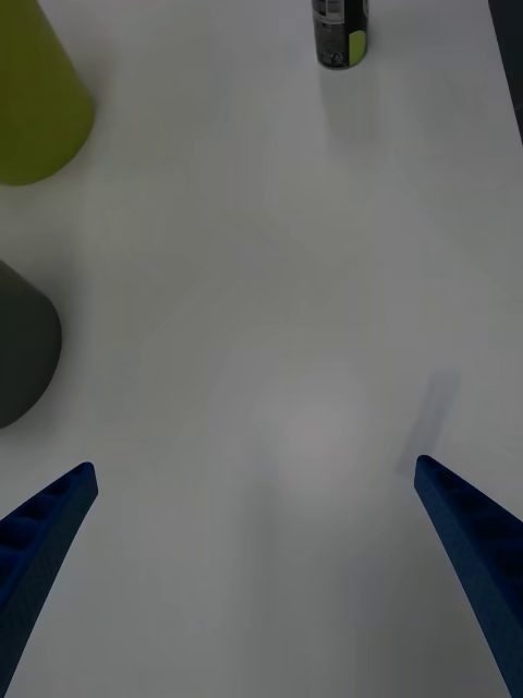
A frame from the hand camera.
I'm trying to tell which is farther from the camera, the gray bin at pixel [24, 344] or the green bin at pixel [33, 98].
The green bin.
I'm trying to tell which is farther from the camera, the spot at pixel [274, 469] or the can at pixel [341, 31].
The can at pixel [341, 31].
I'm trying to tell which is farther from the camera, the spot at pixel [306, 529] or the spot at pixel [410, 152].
The spot at pixel [410, 152].
